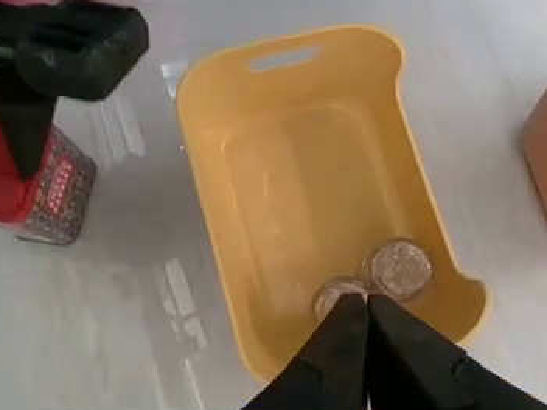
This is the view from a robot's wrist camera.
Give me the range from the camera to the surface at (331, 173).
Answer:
37.1 centimeters
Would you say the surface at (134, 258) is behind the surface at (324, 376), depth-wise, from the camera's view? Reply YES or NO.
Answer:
YES
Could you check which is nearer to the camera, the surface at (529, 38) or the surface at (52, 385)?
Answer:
the surface at (52, 385)
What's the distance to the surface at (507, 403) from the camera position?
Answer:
5.7 centimeters
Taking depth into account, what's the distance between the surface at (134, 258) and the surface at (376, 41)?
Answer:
21.8 centimeters
